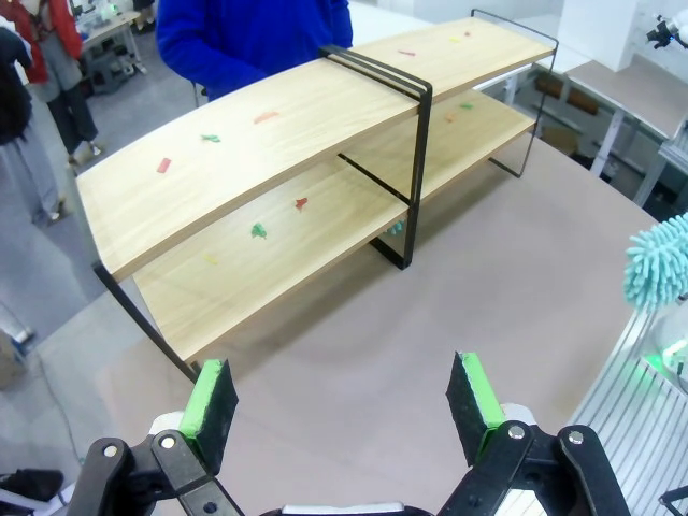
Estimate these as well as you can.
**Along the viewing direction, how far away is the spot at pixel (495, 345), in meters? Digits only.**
0.611

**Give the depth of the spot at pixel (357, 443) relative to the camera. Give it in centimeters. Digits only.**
52.8

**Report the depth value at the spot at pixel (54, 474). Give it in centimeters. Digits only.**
110.8

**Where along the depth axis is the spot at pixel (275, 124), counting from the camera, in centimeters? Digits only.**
42.5

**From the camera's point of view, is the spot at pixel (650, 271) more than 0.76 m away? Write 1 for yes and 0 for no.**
0

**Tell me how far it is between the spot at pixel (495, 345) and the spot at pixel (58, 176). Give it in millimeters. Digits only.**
2821

